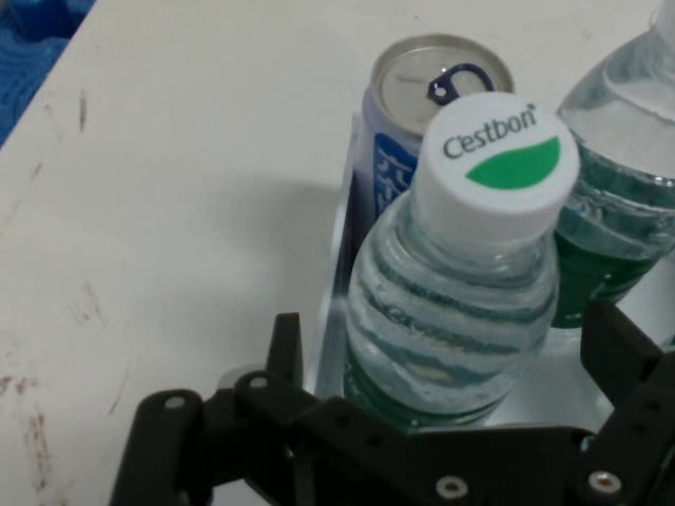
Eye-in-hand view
please estimate depth for point (413,131)
A. 120 millimeters
B. 371 millimeters
C. 211 millimeters
D. 655 millimeters
C. 211 millimeters

Quick one: how much further out is point (23,278) than point (538,149)?
A. 192 millimeters
B. 326 millimeters
A. 192 millimeters

Which is nearer to the camera, would you say: point (245,388) or point (407,86)?
A. point (407,86)
B. point (245,388)
B. point (245,388)

Which is closer to where the photo was taken from, point (214,307) or point (272,411)?
A. point (272,411)
B. point (214,307)
A. point (272,411)

how far between point (23,278) and point (245,388)
A. 237 millimeters
B. 406 millimeters
A. 237 millimeters

What distance is there between point (272,411) and point (214,307)?
A. 67 millimeters
B. 200 millimeters
C. 344 millimeters
D. 116 millimeters
B. 200 millimeters

Measure point (538,149) to point (407,86), straight line.
A. 50 millimeters
B. 97 millimeters
C. 368 millimeters
D. 189 millimeters
B. 97 millimeters

